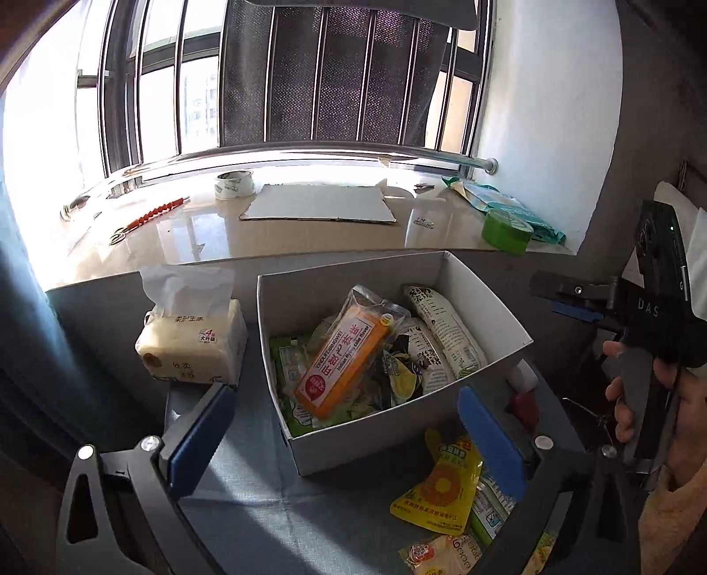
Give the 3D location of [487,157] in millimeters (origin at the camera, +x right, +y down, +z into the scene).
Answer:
(501, -539, 782)

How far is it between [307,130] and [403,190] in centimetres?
31.3

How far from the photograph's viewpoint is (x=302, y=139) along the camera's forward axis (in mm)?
637

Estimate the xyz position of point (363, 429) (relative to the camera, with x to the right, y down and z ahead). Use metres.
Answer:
(0.012, 0.099, 0.203)

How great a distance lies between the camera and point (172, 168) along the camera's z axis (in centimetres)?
64.2

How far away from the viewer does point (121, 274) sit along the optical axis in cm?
29.9

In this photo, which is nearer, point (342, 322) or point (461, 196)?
point (342, 322)

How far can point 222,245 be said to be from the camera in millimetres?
367

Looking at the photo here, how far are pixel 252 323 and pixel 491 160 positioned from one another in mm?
913

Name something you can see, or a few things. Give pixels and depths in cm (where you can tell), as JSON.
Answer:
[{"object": "window", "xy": [146, 89]}, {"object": "sill", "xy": [221, 239], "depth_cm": 38.3}, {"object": "orange cake pack", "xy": [345, 358], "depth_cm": 30.7}]

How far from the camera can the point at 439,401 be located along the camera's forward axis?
23.2 centimetres

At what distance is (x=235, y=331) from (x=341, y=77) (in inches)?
26.80

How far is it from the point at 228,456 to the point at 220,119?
745mm

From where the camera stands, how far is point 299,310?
36.4cm

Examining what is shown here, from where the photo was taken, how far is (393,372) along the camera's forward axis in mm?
280

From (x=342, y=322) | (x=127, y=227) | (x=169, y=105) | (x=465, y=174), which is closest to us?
(x=342, y=322)

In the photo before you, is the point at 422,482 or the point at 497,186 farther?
the point at 497,186

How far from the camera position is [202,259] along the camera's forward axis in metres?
0.338
